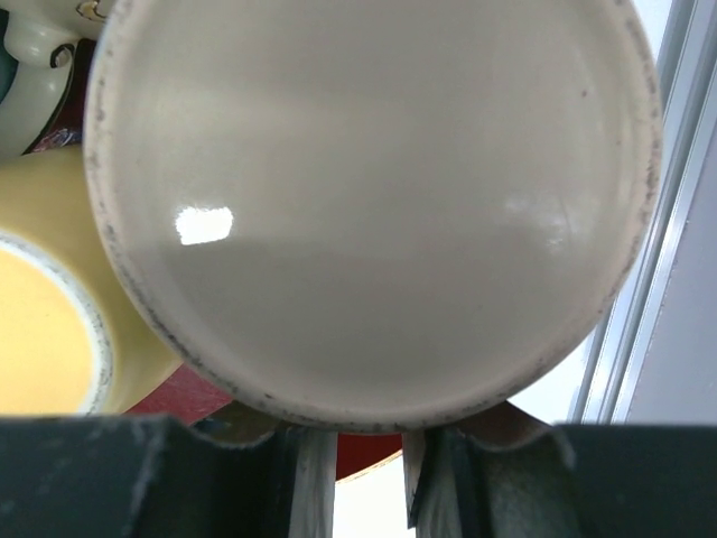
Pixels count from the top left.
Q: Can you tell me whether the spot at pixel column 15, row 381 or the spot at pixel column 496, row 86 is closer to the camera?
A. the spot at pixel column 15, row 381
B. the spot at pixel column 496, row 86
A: B. the spot at pixel column 496, row 86
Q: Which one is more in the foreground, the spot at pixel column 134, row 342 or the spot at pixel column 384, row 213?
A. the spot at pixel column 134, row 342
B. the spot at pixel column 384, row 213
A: B. the spot at pixel column 384, row 213
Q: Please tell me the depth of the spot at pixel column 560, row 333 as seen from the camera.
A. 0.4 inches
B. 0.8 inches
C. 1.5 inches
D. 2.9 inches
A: D. 2.9 inches
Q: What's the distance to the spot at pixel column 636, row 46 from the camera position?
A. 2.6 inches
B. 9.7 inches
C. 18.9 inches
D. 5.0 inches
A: A. 2.6 inches
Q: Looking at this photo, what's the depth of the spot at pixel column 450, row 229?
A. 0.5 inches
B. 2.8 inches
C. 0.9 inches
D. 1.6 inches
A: B. 2.8 inches
